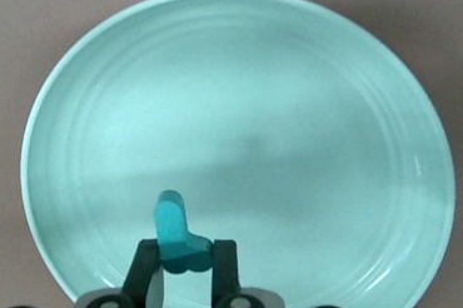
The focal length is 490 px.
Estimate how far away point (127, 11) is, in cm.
20.0
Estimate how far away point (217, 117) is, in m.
0.229
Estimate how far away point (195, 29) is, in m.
0.214
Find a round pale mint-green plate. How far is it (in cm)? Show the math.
Location: (253, 103)
Endpoints: (27, 128), (452, 174)
Size in the image = √((452 - 27)² + (174 - 128)²) = 427 px
Physical size ≈ 18.8 cm
Distance = focal length × physical size / size in the image = 490 × 18.8 / 427 = 21.6 cm
